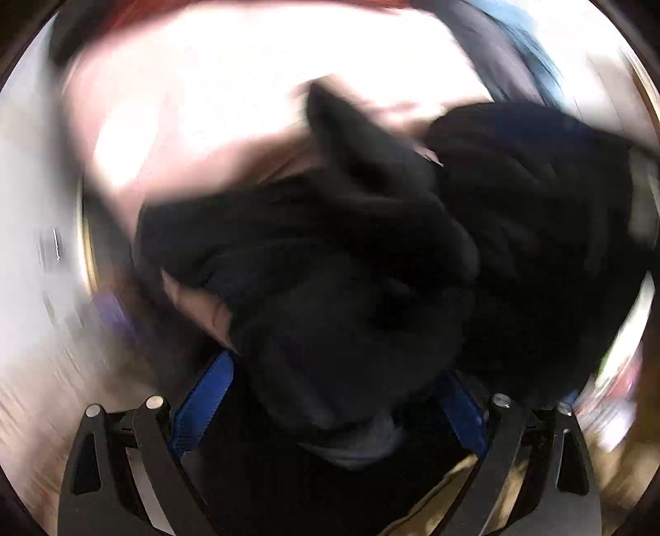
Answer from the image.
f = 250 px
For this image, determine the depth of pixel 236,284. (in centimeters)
11.8 cm.

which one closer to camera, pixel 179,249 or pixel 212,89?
Pixel 179,249.

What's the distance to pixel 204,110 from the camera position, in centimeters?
15.6 cm.

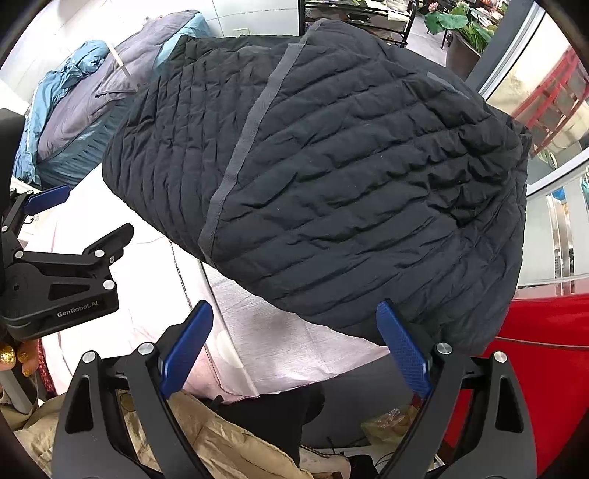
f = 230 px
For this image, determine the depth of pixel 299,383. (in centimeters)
33.2 cm.

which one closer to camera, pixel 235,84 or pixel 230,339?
Pixel 235,84.

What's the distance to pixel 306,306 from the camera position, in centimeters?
17.1 cm.

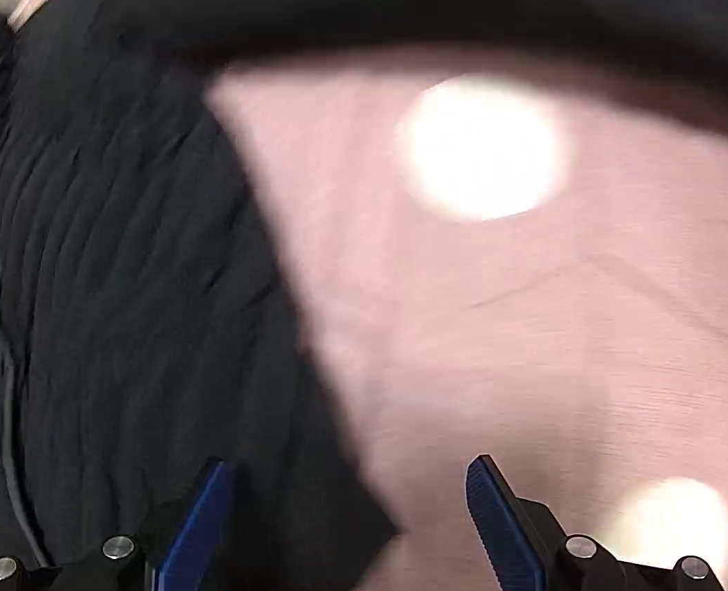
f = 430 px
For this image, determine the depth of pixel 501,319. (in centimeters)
15.2 cm.

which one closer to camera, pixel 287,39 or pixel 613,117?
Pixel 613,117.

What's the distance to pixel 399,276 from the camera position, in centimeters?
16.4 cm.

